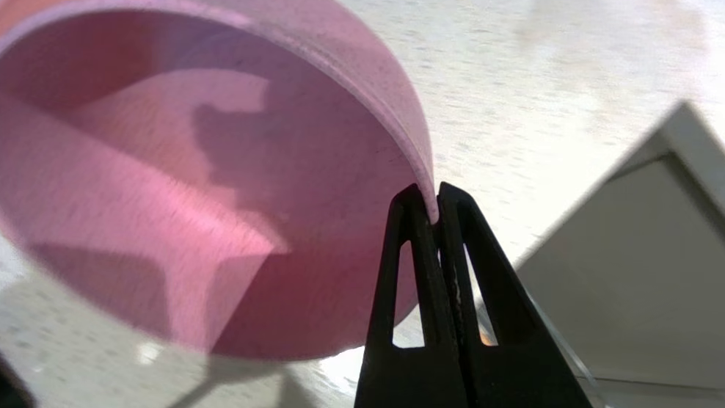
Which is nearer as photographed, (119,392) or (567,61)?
(119,392)

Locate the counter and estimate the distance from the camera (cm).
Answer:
(552, 64), 37.9 cm

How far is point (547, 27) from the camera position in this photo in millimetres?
391

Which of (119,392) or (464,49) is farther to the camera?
(464,49)

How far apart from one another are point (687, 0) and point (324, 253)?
48.4 cm

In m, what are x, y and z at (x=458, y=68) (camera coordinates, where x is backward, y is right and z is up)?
(-0.355, 0.071, 0.100)

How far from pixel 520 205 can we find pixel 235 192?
21.3 cm

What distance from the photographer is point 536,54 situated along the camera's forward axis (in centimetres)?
37.8

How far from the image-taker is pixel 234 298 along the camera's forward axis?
178 mm

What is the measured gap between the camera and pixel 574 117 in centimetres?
36.8

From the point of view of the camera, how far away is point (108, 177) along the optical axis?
0.164 m

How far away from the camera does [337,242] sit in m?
0.183

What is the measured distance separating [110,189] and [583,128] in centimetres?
33.1

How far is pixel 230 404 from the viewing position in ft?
0.793

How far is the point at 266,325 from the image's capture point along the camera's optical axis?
17.3 centimetres

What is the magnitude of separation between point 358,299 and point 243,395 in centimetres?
11.8

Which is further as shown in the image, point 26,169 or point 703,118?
point 703,118

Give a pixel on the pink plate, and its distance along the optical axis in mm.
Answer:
(170, 175), 180 mm

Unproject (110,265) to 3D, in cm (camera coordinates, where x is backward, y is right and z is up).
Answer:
(-16.2, -8.2, -2.0)
